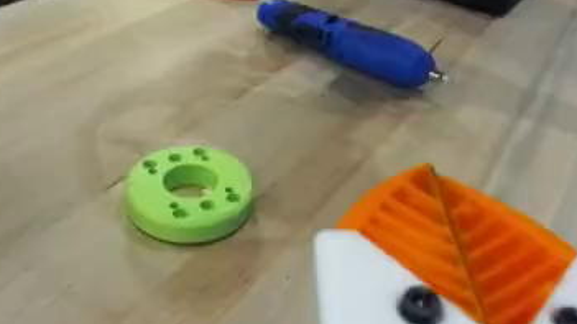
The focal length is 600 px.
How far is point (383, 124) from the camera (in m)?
0.538
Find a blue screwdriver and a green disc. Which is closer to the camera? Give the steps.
Blue screwdriver: pixel (377, 51), depth ~ 57.8 cm
Green disc: pixel (189, 196), depth ~ 43.0 cm
Compare the depths: 43.0 < 57.8
Closer to the camera: green disc
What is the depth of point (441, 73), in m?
0.613
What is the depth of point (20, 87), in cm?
53.7
